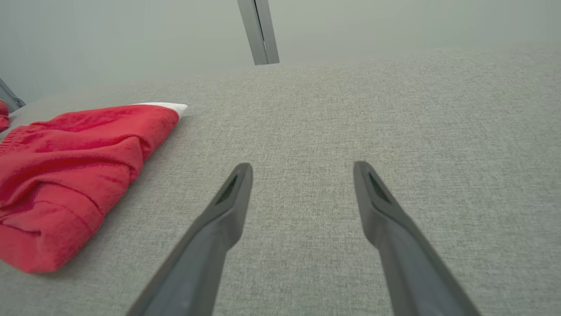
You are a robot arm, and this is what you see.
Note to self: check how much farther point (294,78) is from the camera than the garment at (54,181). Give it in mm. Format: JSON
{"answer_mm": 139}

Camera-to-point (165,74) range? Give it in mm. Format: JSON
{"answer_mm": 783}

Range to point (63,227)? Give it in mm. Format: JSON
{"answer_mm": 167}

Could you estimate how far point (118,39) is from the camera? Give it in mm. Format: JSON
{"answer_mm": 729}

Say how far the garment at (54,181) is from point (165,74). Give it in mm. Format: JSON
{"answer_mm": 685}

Which is closer: point (41,79), point (421,199)? Format: JSON
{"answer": "point (421,199)"}

